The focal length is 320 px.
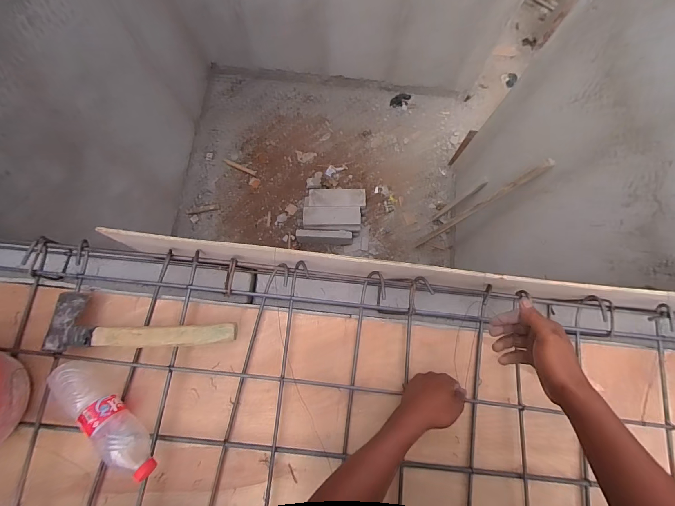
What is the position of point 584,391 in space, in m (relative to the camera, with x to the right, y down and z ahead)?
(0.285, 0.160, 0.374)

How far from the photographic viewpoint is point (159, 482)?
0.56 metres

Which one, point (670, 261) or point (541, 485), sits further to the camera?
point (670, 261)

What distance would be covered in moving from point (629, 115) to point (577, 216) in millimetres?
541

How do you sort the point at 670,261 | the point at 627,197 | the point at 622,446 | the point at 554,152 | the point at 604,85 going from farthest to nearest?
the point at 554,152 > the point at 604,85 > the point at 627,197 > the point at 670,261 > the point at 622,446

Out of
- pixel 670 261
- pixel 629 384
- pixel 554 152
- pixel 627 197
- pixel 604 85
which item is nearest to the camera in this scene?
pixel 629 384

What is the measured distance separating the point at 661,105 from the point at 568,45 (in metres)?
0.90

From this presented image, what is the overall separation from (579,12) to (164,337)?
110.18 inches

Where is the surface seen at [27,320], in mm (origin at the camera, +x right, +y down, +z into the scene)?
(-607, 132, 635)

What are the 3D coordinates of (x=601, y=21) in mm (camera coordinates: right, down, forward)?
(1478, -1298, 1813)

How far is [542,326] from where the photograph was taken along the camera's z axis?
41.1 cm

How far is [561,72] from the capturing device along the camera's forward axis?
2.09 meters

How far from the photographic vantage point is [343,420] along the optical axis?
58.4 cm

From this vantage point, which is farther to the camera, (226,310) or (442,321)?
(442,321)

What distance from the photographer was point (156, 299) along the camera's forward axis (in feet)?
2.08

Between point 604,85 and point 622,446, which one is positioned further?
point 604,85

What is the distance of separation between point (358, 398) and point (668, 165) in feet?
5.48

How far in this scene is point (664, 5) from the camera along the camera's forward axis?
57.97 inches

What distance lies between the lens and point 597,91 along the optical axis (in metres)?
1.82

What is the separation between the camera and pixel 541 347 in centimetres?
40.7

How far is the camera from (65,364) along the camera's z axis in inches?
22.22

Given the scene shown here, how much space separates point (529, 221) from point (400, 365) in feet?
6.93

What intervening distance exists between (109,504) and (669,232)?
1946mm
